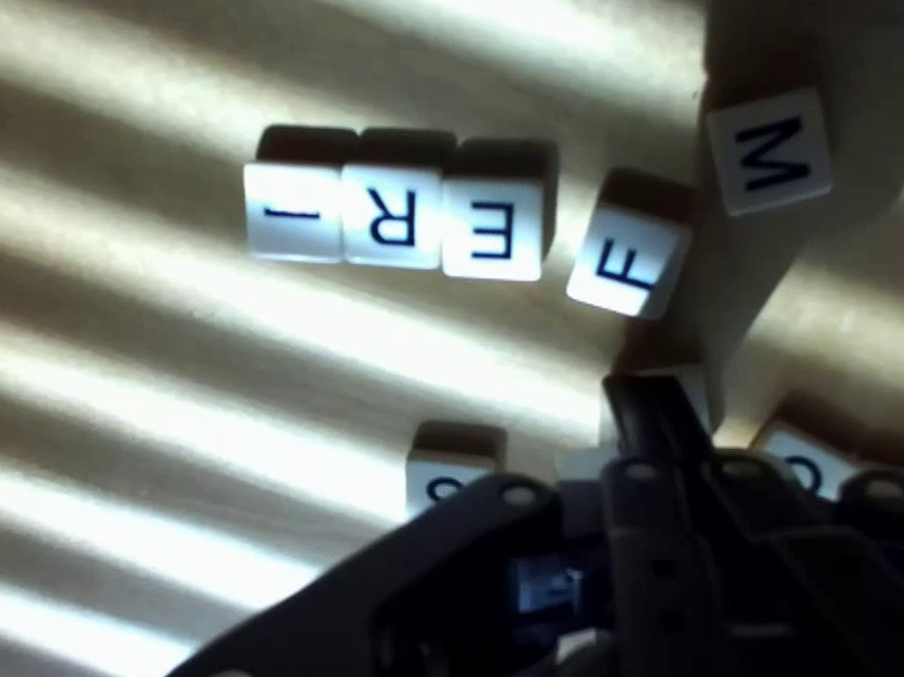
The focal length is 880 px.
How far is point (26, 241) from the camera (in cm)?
17.7
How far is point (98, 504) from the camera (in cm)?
19.8
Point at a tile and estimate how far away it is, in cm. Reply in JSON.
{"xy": [766, 131], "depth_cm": 14.9}
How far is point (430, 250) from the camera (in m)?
0.162
